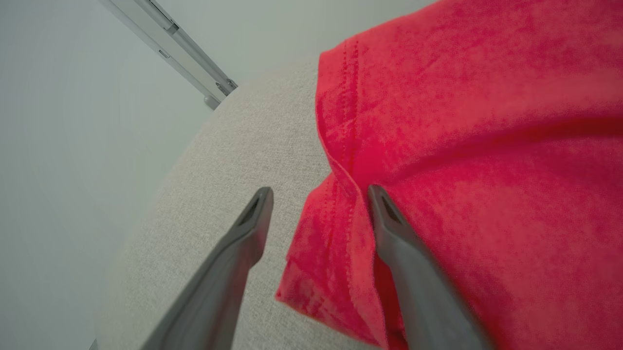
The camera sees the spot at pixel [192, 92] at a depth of 96.2cm.
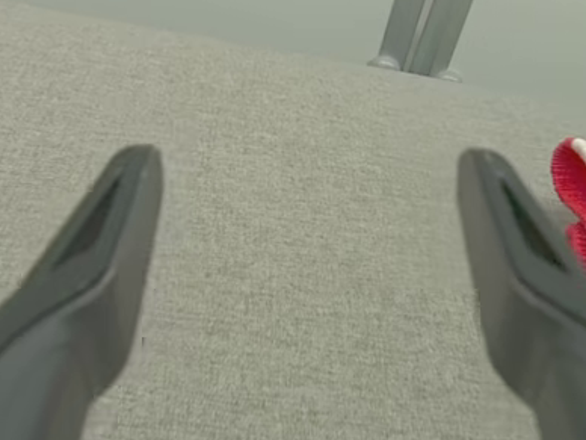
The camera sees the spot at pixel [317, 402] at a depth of 24.1cm.
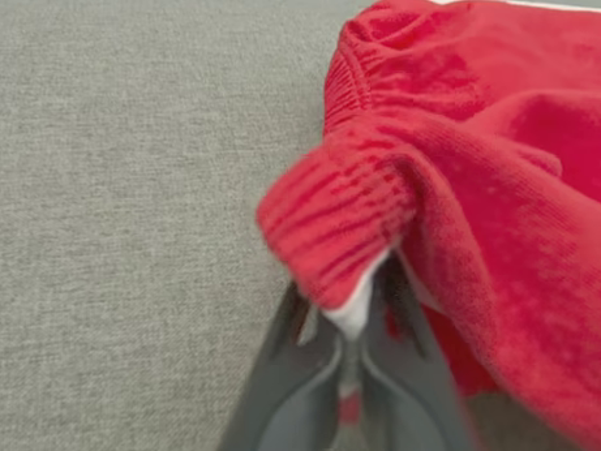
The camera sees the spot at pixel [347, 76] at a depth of 20.3cm.
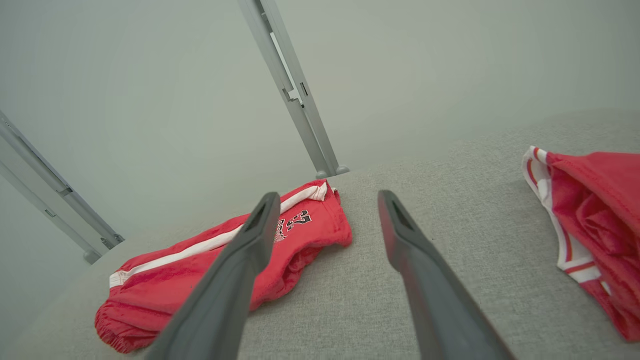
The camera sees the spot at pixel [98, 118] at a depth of 77.7cm.
